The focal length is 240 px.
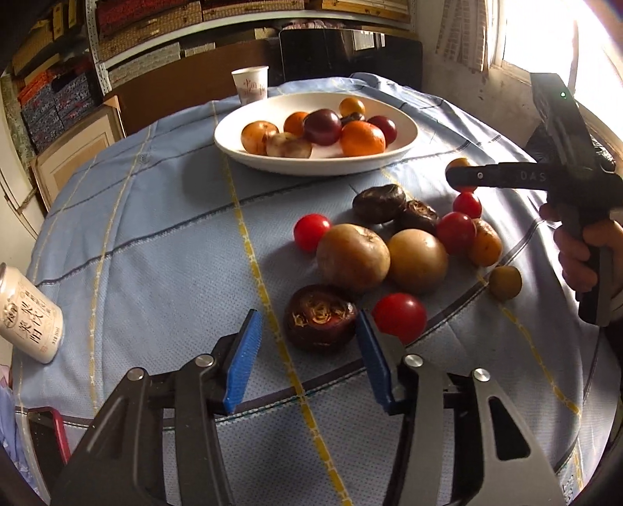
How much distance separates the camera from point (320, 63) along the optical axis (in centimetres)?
95.5

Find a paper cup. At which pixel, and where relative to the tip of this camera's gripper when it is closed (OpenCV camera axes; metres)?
(251, 84), offset (-0.105, -0.357, 0.224)

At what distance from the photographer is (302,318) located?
0.125m

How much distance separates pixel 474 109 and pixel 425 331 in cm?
165.7

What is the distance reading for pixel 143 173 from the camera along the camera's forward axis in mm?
272

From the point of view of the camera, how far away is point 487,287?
14.9 cm

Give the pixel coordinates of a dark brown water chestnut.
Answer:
[319,318]

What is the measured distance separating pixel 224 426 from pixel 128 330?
10.4 centimetres

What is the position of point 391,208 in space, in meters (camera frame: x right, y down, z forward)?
(0.061, -0.035, 0.166)

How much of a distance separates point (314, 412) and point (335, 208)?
0.517 ft

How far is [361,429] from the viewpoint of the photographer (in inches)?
3.98

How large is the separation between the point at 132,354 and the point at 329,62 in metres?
1.405

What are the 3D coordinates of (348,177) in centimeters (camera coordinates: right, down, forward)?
(4.1, -8.1, 23.2)

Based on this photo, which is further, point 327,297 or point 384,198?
point 384,198

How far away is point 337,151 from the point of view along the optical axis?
252mm

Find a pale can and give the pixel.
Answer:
(27,315)

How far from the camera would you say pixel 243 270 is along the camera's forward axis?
16.8 cm

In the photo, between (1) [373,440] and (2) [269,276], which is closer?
(1) [373,440]

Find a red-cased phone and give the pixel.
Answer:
[47,435]

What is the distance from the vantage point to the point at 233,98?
45.2 centimetres

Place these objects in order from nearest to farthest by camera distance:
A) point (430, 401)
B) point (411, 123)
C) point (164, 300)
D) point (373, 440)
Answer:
1. point (430, 401)
2. point (373, 440)
3. point (164, 300)
4. point (411, 123)
